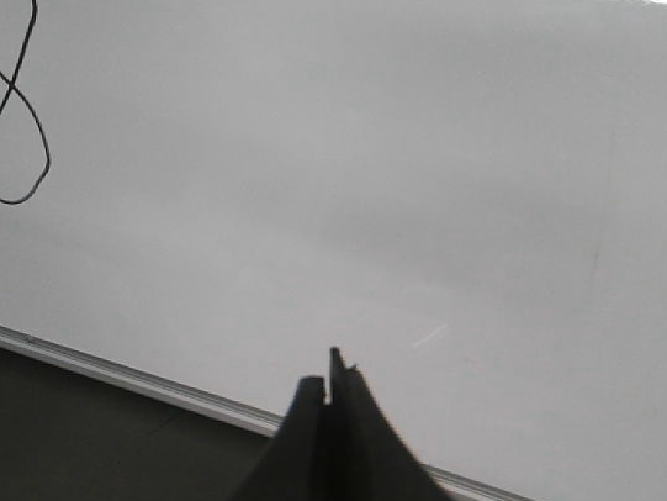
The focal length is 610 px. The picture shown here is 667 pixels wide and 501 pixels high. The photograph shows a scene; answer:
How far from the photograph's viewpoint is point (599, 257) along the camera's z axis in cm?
30.0

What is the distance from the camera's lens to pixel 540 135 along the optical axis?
0.29 meters

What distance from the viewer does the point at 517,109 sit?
0.29 metres

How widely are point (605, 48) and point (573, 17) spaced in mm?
19

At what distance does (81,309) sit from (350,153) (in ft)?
0.76

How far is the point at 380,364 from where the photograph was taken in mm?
361

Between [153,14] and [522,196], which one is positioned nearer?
[522,196]

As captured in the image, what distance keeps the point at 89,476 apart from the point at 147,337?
0.81 m

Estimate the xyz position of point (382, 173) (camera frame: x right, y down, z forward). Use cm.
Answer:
(2.6, -4.0, 32.0)

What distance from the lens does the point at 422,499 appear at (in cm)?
7.3

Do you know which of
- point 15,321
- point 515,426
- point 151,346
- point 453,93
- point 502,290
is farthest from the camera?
point 15,321

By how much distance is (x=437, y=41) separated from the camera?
0.948 feet

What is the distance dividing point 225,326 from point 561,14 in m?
0.26

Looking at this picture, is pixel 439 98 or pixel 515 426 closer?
pixel 439 98

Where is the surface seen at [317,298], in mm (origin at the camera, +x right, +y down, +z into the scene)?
(-10, 28, 359)

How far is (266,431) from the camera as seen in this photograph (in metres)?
0.40

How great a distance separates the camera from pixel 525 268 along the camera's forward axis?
31.3 centimetres

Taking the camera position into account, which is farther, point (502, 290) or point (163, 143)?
point (163, 143)

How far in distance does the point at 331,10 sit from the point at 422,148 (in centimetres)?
8.1

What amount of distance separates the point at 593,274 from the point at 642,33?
111mm

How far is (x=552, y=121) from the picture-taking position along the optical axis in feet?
0.94

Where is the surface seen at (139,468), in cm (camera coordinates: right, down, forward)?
(-34.3, 38.5, 107.3)

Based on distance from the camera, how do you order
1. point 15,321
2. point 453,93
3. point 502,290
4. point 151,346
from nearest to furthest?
point 453,93 < point 502,290 < point 151,346 < point 15,321
